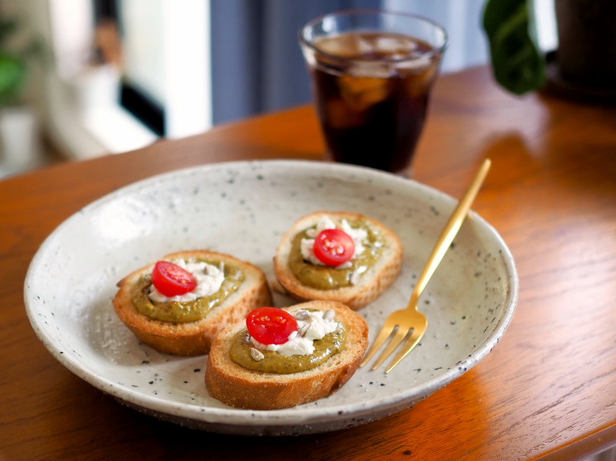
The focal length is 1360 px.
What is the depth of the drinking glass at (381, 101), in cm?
72.7
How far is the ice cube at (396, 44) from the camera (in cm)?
73.2
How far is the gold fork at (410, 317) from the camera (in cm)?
62.1
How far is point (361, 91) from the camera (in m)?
0.711
